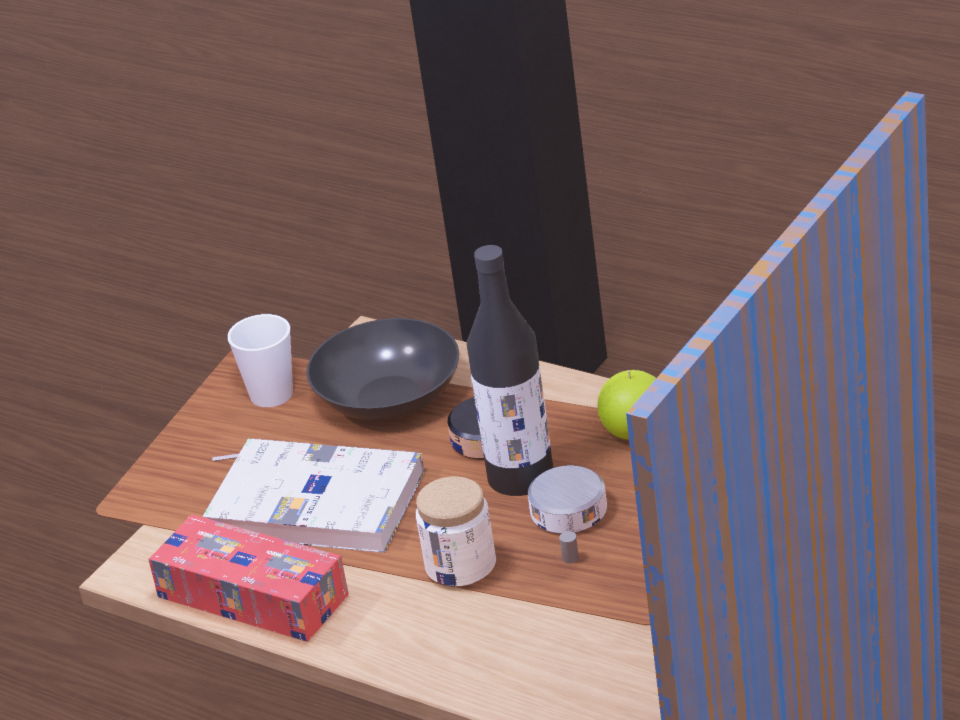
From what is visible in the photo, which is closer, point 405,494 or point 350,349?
point 405,494

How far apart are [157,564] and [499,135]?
1639 millimetres

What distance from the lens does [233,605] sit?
108.91 inches

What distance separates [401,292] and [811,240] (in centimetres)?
251.7

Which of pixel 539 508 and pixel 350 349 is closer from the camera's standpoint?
pixel 539 508

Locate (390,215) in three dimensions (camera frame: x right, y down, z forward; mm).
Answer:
(-178, -288, 5149)

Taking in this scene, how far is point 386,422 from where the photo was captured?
119.67 inches

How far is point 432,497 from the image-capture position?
2752 millimetres

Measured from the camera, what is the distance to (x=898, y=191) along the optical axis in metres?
2.603

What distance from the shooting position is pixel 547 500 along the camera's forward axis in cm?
282.4

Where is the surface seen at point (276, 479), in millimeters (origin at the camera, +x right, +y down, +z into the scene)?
(-230, 135, 2928)

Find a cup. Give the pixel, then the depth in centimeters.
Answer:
[264,358], 304.3 centimeters

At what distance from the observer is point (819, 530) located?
8.597 feet

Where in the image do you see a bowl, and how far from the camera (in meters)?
[383,368], 3.119 meters

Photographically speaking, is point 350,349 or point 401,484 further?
point 350,349

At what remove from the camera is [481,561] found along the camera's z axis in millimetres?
2764

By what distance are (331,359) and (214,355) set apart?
1.746m

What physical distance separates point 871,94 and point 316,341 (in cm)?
131.2

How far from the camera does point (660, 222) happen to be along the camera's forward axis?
5.004 meters
